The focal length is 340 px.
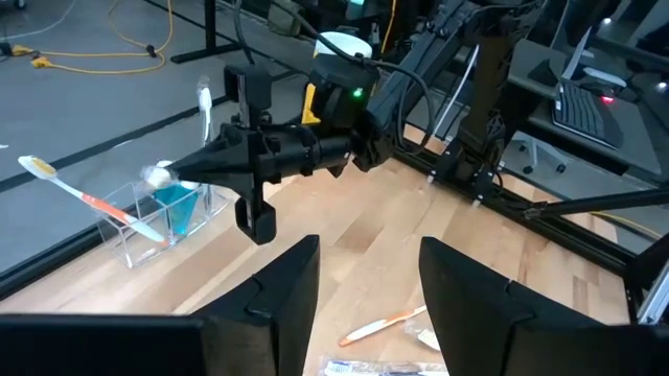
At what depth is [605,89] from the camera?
4.429 feet

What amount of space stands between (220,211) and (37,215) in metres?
1.399

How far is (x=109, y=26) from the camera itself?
9.481 feet

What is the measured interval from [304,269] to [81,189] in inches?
75.35

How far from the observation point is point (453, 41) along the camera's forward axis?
16.04 inches

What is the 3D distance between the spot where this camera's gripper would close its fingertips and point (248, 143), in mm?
247

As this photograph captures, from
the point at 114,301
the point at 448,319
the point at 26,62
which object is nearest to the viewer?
the point at 448,319

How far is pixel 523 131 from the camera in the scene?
1.020 m

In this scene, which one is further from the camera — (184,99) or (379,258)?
(184,99)

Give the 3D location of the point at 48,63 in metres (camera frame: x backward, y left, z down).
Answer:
(-2.249, 1.941, -0.862)

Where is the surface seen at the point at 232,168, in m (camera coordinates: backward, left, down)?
(-0.331, 0.103, -0.022)

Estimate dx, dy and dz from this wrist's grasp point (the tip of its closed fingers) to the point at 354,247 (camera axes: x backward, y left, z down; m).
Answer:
(-0.440, -0.018, 0.071)

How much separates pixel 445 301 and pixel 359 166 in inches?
13.96

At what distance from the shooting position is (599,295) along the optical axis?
0.593 metres

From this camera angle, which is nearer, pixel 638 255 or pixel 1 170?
pixel 638 255

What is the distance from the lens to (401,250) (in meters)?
0.567

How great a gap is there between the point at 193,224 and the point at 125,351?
505 millimetres

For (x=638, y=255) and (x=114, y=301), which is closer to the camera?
(x=114, y=301)

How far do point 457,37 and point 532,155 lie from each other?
276.7 centimetres

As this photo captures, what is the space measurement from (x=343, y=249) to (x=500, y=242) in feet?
1.031

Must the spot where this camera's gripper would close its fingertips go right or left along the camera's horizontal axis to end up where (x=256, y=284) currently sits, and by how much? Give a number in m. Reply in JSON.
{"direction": "left", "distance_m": 0.027}

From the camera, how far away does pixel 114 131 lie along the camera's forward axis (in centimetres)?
193.0

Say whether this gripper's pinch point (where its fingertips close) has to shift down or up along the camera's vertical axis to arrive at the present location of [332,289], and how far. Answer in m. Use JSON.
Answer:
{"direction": "down", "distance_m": 0.120}

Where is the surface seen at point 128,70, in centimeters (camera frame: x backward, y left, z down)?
(-243.4, 152.2, -87.9)

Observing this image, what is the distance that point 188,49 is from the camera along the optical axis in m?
2.911

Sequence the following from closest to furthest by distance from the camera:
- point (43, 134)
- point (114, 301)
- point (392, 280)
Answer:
point (114, 301) < point (392, 280) < point (43, 134)

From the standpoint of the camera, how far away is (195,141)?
2.028 metres
